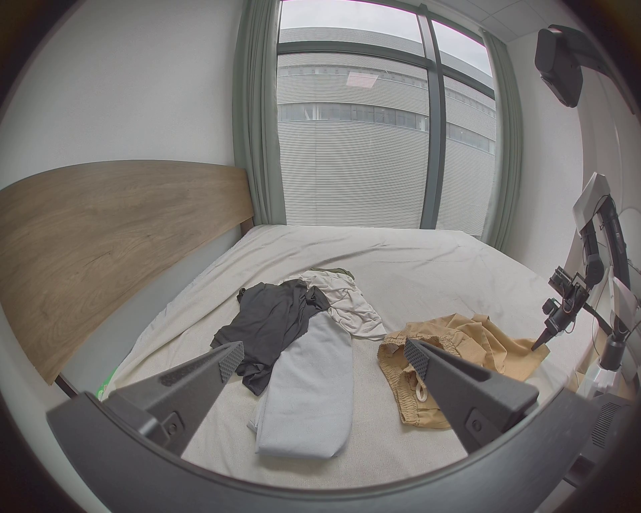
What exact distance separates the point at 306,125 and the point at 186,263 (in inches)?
53.09

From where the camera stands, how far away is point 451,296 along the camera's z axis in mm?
532

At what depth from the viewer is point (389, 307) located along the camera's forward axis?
50.7 cm

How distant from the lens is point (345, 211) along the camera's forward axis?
4.905ft

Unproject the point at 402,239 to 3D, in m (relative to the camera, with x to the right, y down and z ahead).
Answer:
(0.569, -0.120, 1.127)

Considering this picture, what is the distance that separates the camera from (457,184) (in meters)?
1.291

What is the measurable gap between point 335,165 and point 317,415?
1.538 meters

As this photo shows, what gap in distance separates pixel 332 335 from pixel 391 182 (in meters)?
1.458

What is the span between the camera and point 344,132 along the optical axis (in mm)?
1247

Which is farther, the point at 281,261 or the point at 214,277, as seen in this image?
the point at 281,261

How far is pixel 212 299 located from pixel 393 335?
550 mm

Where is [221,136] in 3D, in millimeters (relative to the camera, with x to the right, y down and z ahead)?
(-667, -810, 924)

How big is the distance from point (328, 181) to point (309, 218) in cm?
36.2

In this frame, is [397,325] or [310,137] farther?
[310,137]

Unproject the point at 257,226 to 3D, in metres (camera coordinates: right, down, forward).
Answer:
(-0.514, -0.249, 1.361)

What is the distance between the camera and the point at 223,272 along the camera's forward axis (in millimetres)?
677

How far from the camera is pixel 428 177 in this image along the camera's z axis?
53.57 inches

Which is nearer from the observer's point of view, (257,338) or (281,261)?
(257,338)

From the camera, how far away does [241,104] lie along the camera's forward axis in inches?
38.47

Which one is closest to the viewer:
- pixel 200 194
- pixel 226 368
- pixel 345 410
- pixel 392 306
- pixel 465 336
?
pixel 226 368

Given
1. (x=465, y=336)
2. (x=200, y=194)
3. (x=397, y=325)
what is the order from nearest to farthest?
(x=465, y=336) → (x=397, y=325) → (x=200, y=194)

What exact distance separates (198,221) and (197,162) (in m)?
0.345

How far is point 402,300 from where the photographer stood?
53.6 centimetres
